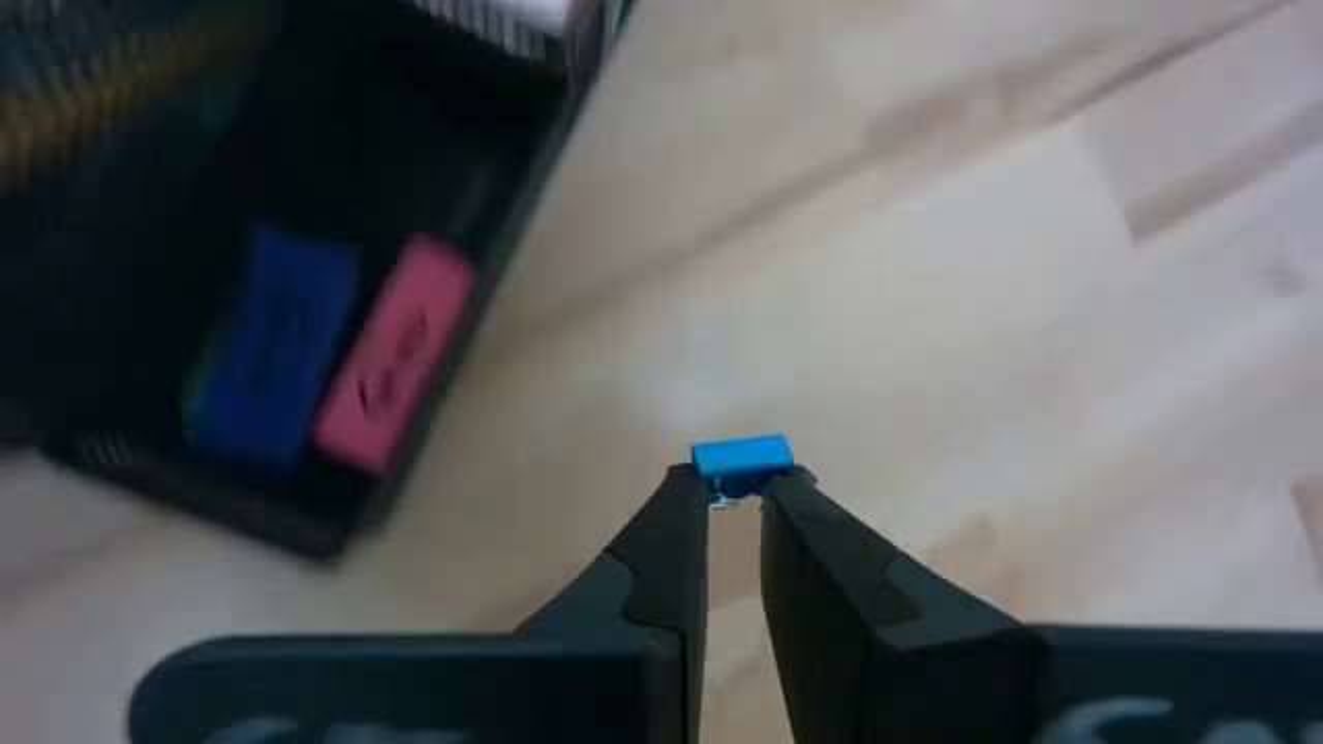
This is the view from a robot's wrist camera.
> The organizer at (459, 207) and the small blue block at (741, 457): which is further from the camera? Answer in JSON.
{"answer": "organizer"}
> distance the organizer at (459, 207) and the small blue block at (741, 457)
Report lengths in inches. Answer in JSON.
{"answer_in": 4}
